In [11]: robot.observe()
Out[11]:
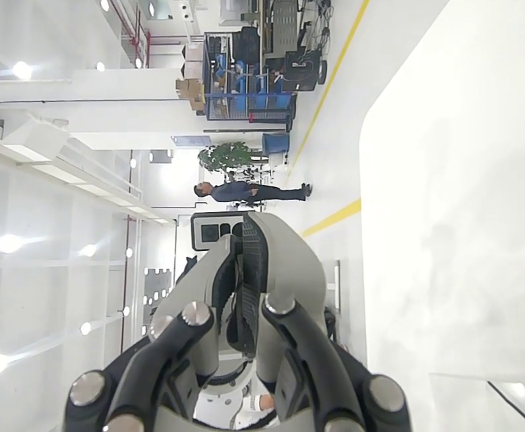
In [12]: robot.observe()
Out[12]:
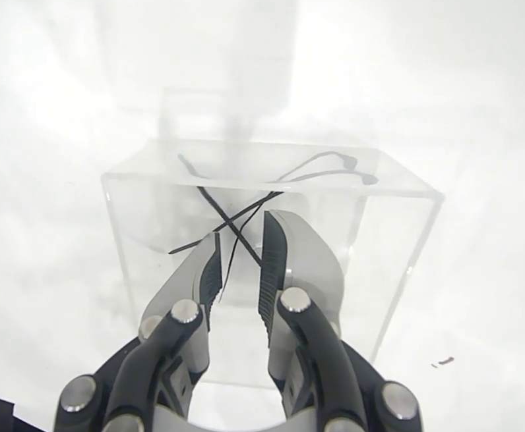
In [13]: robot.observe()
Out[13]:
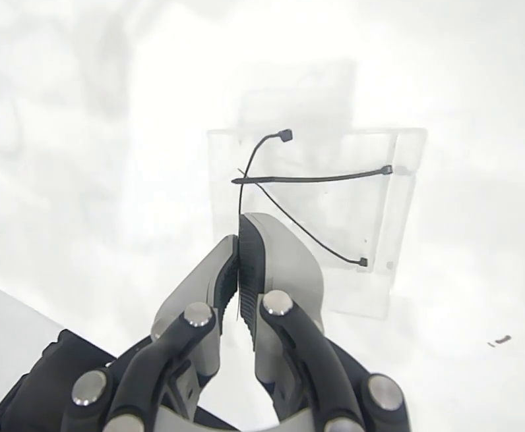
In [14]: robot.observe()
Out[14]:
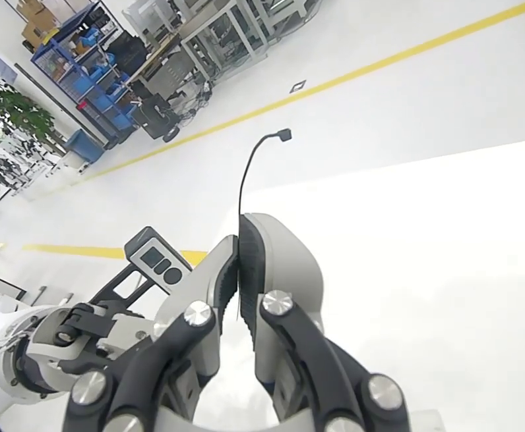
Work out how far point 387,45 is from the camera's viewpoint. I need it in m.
Point 387,45 appears at a camera distance of 2.19 metres.
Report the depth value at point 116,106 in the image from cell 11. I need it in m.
Looking through the camera, point 116,106 in the image from cell 11 is about 5.24 metres away.
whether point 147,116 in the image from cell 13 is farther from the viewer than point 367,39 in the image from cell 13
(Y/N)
Y
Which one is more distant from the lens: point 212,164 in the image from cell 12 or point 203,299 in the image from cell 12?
Checking point 212,164 in the image from cell 12 against point 203,299 in the image from cell 12, the farther from the camera turns out to be point 212,164 in the image from cell 12.
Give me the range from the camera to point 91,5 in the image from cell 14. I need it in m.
Point 91,5 in the image from cell 14 is at a depth of 4.11 metres.
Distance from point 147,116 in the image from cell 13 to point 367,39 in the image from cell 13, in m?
A string stretched from point 367,39 in the image from cell 13 to point 147,116 in the image from cell 13 would measure 0.13 metres.
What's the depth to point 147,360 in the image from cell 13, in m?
Measured from the camera, point 147,360 in the image from cell 13 is 0.07 metres away.
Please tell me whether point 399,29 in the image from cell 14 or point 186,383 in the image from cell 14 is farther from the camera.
From the camera's viewpoint, the farther of point 399,29 in the image from cell 14 and point 186,383 in the image from cell 14 is point 399,29 in the image from cell 14.
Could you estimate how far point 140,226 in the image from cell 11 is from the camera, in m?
The distance from the camera to point 140,226 in the image from cell 11 comes out to 7.27 metres.
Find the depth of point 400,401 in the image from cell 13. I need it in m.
The distance between the lens and point 400,401 in the image from cell 13 is 0.07 metres.
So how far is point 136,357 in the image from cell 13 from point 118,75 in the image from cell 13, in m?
The 3D distance between point 136,357 in the image from cell 13 and point 118,75 in the image from cell 13 comes to 0.17 metres.
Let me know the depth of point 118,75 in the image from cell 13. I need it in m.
Point 118,75 in the image from cell 13 is at a depth of 0.18 metres.
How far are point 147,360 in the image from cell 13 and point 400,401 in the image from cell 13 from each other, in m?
The distance separating point 147,360 in the image from cell 13 and point 400,401 in the image from cell 13 is roughly 0.06 metres.
